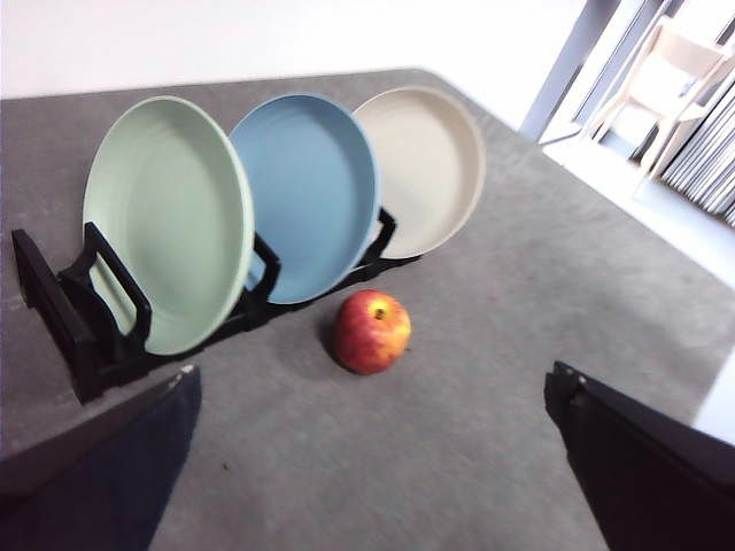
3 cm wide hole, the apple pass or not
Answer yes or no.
No.
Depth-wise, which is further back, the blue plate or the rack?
blue plate
